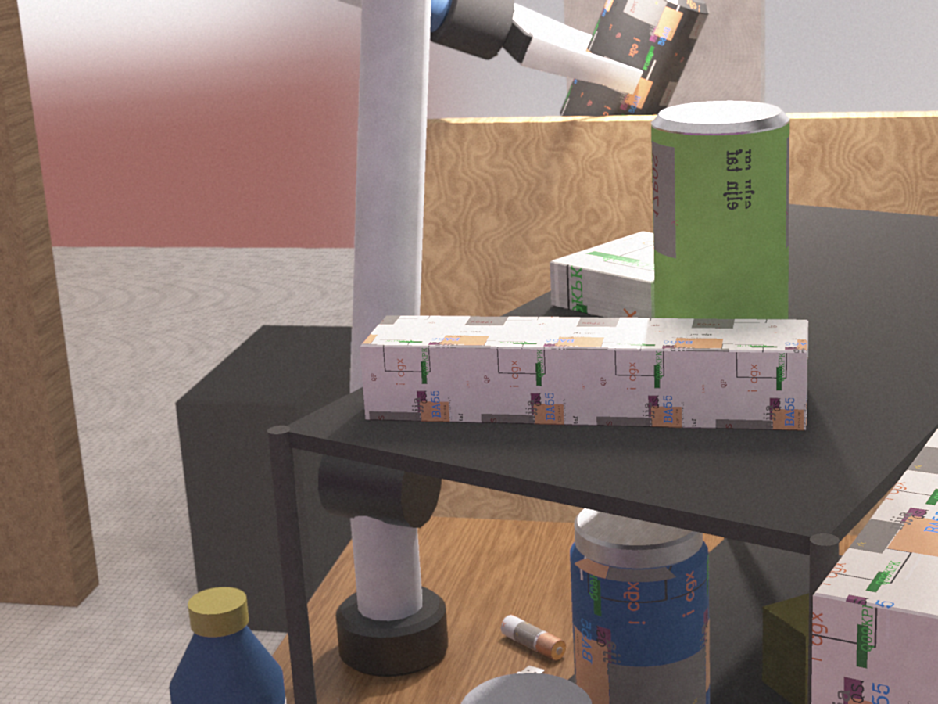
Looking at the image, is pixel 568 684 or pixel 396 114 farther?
pixel 396 114

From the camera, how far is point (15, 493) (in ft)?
10.090

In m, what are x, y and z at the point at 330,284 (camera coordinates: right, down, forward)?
(-0.455, -0.222, 5.260)

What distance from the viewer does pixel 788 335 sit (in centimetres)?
71.2

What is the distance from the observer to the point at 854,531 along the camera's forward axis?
1.363 metres

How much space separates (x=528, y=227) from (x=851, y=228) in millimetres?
368

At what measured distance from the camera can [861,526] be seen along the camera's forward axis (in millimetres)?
1360

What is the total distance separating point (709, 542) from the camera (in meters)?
1.212

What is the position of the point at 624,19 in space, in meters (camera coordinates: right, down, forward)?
(0.127, -0.270, 1.303)

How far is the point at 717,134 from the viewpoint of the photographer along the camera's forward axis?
0.743 meters

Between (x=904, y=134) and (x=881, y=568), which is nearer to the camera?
(x=881, y=568)

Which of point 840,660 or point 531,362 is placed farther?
point 531,362

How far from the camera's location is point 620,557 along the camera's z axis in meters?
0.890

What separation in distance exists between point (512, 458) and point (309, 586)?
2.300 m

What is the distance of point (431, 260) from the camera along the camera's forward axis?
4.498ft

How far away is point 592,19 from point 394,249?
255.2 cm

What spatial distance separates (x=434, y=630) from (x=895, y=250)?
37.9 centimetres
